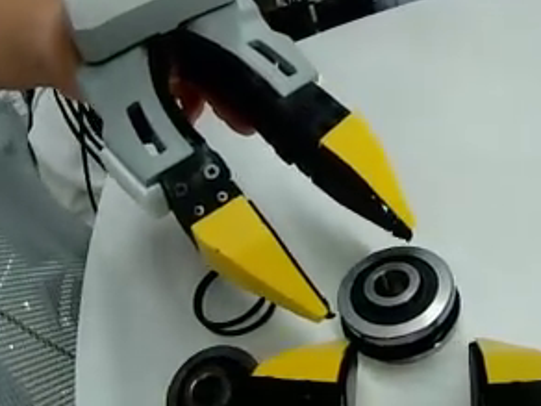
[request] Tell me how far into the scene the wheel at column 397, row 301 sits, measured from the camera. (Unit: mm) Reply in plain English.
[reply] Estimated at 121 mm.
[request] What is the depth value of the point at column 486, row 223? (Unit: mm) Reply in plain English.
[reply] Its depth is about 154 mm.
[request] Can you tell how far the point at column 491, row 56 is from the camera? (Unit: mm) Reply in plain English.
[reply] Its depth is about 296 mm.
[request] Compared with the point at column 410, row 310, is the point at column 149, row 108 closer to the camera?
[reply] no
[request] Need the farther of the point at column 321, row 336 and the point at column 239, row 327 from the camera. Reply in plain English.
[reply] The point at column 239, row 327 is further.
